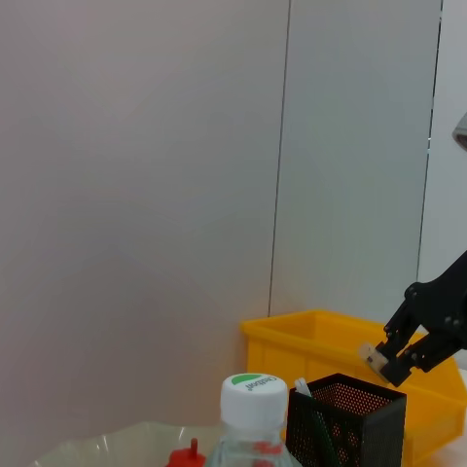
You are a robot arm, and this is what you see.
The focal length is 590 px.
true width of the bottle cap @ (253, 401): 3 centimeters
closer to camera (the pen holder @ (348, 425) vs the bottle cap @ (253, 401)): The bottle cap
